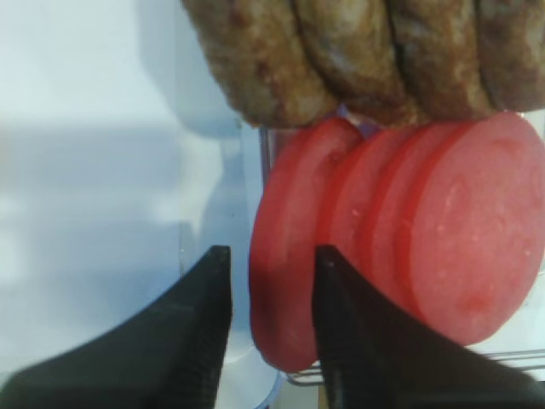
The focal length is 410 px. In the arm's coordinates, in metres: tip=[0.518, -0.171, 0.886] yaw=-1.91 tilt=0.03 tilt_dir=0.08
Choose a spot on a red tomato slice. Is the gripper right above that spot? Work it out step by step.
Red tomato slice: pixel (284, 229)
Going straight down, the gripper lands at: (273, 276)
Gap right in the image ~ 0.003 m
Gap up in the image ~ 0.018 m
Image right, in the arm's axes = (cos(yaw), sin(yaw)) = (cos(-1.91), sin(-1.91)) = (-0.333, -0.943)
Image up, in the arm's axes = (-sin(yaw), cos(yaw)) = (0.943, -0.333)
Move = gap right * image right + gap up * image up = 0.003 * (-0.333, -0.943) + 0.018 * (0.943, -0.333) = (0.016, -0.009) m
Target = tip + move = (0.518, -0.171) + (0.016, -0.009) = (0.534, -0.180) m
Length of the move = sqrt(0.016**2 + (-0.009)**2) = 0.018 m
Lined up (within 0.02 m)? 0.018 < 0.02, so yes
